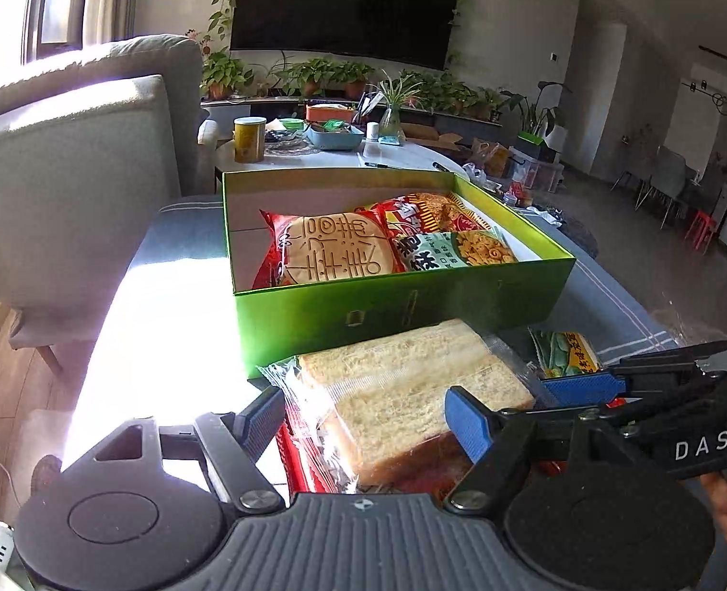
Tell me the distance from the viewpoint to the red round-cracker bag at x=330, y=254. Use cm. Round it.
25

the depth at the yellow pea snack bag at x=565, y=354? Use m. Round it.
0.25

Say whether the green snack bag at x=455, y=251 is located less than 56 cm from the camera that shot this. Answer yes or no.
Yes.

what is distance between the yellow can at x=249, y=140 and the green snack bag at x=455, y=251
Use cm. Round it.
75

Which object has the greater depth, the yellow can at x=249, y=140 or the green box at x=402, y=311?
yellow can

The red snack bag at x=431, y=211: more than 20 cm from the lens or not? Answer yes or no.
Yes.

